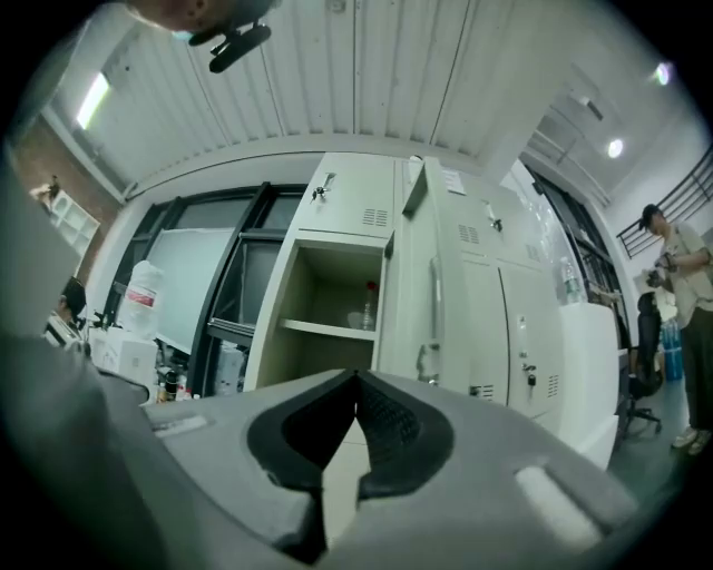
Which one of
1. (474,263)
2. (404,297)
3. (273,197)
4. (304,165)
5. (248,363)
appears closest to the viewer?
(404,297)

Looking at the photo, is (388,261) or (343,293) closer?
(388,261)

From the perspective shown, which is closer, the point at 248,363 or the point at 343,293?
the point at 248,363

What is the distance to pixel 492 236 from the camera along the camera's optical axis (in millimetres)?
453

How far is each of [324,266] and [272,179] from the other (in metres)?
1.65

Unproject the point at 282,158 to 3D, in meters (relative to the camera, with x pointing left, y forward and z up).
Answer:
(0.728, 1.340, 1.235)

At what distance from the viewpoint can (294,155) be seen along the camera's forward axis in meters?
1.34

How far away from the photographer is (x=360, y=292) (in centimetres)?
76.2

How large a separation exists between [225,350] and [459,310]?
1689 millimetres

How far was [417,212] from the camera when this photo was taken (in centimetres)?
25.8

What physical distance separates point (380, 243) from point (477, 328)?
0.32 m

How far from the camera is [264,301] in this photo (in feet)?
1.22

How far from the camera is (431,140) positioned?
1.24m

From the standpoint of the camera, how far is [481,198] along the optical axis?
0.52 meters

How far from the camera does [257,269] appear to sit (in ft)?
4.46

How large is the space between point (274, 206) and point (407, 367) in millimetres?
2040

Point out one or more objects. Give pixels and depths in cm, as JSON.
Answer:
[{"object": "edge-on door", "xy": [419, 288], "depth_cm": 21.4}]

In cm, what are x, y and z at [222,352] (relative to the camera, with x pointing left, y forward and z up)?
(115.7, 116.3, -58.3)
